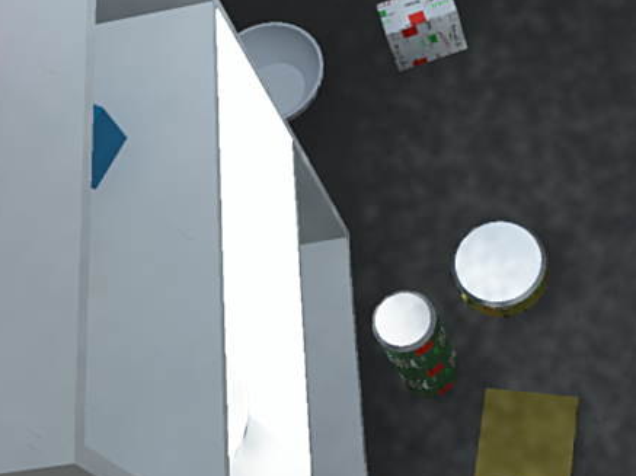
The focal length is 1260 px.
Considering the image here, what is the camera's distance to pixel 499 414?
3.620 ft

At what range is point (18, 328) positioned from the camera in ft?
1.811

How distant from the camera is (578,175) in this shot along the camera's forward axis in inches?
46.65

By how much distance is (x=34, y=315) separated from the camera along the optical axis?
0.553 meters

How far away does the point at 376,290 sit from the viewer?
1190 millimetres

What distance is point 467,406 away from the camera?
1122 millimetres

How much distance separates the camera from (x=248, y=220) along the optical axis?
101.0cm

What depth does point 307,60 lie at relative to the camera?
129.7 centimetres

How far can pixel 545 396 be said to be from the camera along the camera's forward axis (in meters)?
1.100
